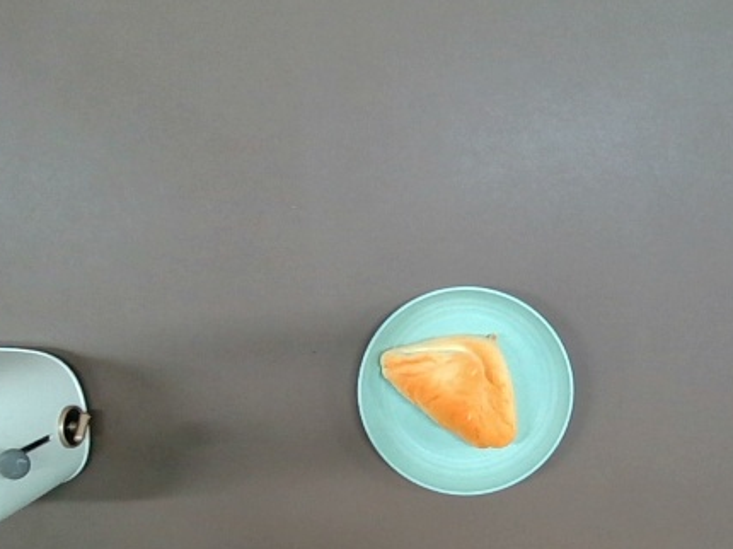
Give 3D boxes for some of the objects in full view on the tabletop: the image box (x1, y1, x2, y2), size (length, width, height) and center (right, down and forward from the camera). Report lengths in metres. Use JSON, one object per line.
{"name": "light green plate", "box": [358, 286, 574, 494], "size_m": [0.199, 0.195, 0.016], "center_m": [0.094, 0.111, 0.611]}

